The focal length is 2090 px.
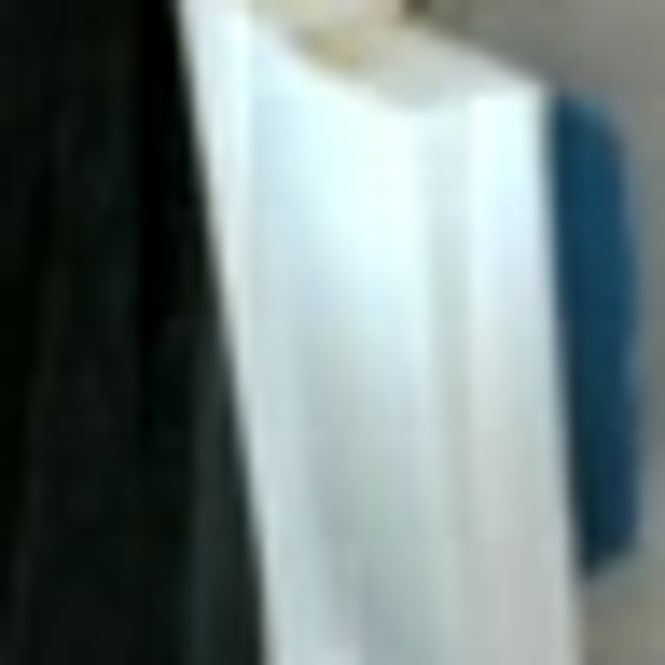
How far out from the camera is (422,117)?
0.227 feet

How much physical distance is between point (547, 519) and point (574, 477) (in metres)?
0.033

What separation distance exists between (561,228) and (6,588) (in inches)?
3.29

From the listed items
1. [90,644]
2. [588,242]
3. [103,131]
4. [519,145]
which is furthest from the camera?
[90,644]

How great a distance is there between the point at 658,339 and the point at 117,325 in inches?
2.44

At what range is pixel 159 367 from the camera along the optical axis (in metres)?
0.171

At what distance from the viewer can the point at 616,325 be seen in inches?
4.21

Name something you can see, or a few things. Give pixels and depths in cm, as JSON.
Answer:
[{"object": "pale translucent slab", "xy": [408, 519], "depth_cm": 8.1}]

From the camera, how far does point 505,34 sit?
4.34 inches

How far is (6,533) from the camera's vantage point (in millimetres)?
171

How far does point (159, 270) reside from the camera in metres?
0.165

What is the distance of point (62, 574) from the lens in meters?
0.177

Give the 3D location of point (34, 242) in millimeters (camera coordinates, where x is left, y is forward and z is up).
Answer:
(22, 158, 7)

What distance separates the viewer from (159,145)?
0.522 ft

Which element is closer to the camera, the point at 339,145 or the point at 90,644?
the point at 339,145

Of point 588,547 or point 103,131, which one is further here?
point 103,131

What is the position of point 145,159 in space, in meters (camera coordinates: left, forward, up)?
(0.014, 0.160, 0.013)
